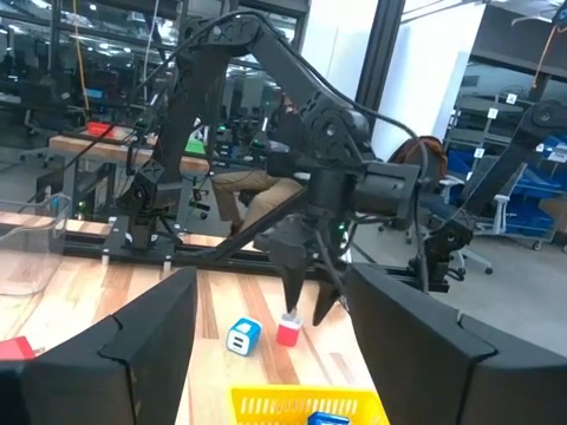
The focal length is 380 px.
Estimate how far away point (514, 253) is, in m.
4.88
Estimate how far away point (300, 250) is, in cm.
45.1
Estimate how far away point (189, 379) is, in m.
0.43
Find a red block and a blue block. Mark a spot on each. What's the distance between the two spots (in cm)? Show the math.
Red block: pixel (12, 348), depth ~ 38.7 cm
Blue block: pixel (243, 335), depth ~ 48.4 cm
Offset across the image ~ 23.7 cm
Depth offset = 48.4 - 38.7 = 9.7 cm
Straight-line distance = sqrt(offset across the image**2 + depth offset**2) = sqrt(23.7**2 + 9.7**2) = 25.6 cm
